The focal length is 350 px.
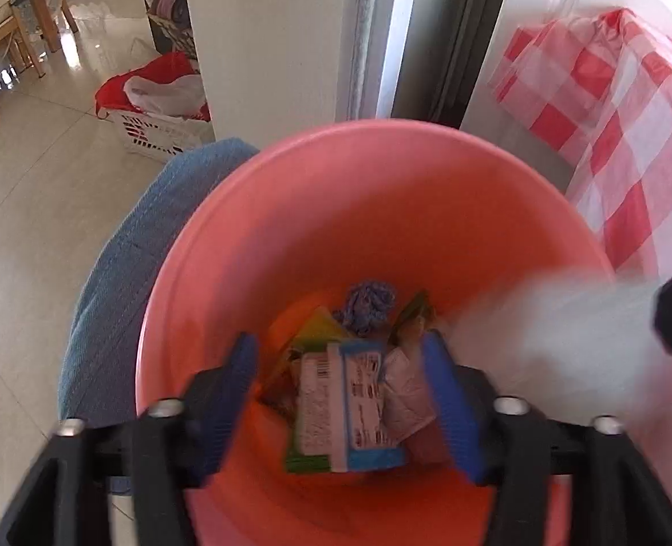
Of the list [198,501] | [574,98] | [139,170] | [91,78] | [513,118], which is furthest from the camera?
[91,78]

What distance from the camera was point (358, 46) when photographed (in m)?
0.195

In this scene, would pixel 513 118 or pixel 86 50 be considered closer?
pixel 513 118

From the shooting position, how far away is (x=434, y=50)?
530mm

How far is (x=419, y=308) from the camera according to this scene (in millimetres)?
277

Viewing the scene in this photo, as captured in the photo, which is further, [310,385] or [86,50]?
[86,50]

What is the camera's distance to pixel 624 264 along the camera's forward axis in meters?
0.175

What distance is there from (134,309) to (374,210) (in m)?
0.147

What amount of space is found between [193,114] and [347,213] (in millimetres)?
694

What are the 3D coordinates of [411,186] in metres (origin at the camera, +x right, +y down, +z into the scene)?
(0.043, -0.049, 0.194)

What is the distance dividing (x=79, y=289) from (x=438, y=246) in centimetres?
80.1

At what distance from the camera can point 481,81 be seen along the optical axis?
17.77 inches

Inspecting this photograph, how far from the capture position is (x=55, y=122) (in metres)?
0.944

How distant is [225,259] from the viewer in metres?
0.155

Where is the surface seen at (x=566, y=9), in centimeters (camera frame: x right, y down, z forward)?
(30.7, -34.4, 29.1)

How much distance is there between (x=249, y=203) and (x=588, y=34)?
1.562 feet

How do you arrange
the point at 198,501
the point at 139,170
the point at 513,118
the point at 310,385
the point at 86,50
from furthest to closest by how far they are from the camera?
the point at 86,50 > the point at 139,170 > the point at 513,118 > the point at 310,385 > the point at 198,501

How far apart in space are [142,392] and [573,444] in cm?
12.2

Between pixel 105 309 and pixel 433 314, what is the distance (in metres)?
0.234

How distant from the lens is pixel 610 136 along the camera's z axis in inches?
8.95

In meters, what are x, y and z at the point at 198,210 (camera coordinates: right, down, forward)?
(-0.054, -0.024, 0.129)

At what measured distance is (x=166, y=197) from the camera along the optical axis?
167 mm

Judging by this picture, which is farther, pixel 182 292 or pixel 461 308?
pixel 461 308
